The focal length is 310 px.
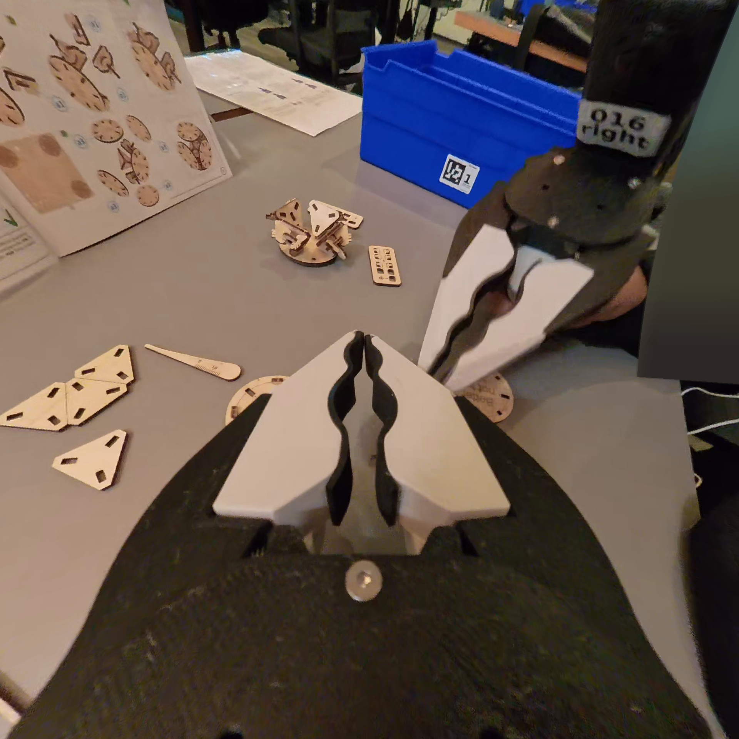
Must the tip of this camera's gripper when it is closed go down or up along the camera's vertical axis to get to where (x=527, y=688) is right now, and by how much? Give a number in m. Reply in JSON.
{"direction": "down", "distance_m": 0.056}

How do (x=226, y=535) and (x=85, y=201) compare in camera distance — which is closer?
(x=226, y=535)

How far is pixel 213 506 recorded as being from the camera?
0.214 feet

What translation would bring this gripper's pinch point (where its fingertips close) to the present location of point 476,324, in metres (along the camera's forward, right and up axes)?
(0.106, 0.089, 0.023)

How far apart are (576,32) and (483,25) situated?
1.122 feet

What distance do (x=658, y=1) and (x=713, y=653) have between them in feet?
0.90

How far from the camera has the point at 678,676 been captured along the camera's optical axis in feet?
0.49

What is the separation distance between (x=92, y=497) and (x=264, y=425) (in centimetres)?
12.4

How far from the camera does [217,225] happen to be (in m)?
0.28

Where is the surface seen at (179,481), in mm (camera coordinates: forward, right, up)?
(70, -43, -25)

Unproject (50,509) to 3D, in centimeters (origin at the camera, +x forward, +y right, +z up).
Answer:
(13.8, -14.2, -6.3)

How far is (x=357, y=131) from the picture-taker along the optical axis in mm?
467

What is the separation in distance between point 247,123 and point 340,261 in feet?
0.96

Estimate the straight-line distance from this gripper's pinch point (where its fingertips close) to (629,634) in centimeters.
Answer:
12.5

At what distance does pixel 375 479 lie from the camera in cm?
17.4

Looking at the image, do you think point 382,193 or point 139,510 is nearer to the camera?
point 139,510

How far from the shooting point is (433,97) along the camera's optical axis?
0.32 meters

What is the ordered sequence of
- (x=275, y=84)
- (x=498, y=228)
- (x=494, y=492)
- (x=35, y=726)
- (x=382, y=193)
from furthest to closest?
(x=275, y=84), (x=382, y=193), (x=498, y=228), (x=494, y=492), (x=35, y=726)

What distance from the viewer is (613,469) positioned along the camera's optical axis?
209mm

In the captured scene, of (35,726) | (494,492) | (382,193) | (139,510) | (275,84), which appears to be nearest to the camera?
(35,726)

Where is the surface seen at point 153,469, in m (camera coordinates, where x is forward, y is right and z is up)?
(0.156, -0.109, -0.050)

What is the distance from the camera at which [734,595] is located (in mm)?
156

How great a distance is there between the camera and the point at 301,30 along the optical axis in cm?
166.8

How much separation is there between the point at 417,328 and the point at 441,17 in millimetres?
5755

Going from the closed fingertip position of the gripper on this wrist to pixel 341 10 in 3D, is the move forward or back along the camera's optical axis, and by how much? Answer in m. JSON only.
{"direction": "forward", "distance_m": 1.404}

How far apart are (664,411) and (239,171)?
0.46 m

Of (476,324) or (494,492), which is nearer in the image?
(494,492)
